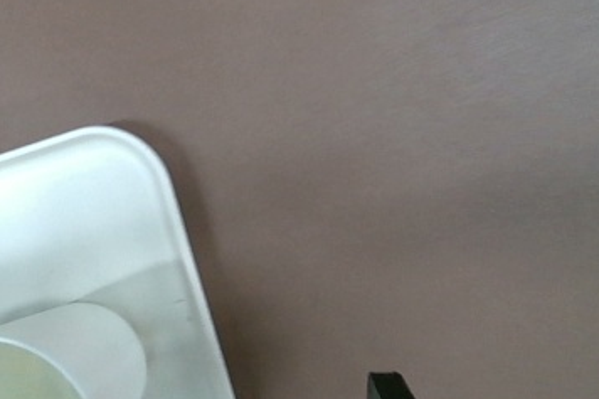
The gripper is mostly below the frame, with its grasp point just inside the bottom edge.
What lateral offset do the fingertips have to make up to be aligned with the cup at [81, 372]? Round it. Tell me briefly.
Approximately 3 cm to the left.
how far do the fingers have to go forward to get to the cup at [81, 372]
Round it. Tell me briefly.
5 cm in the pointing direction.
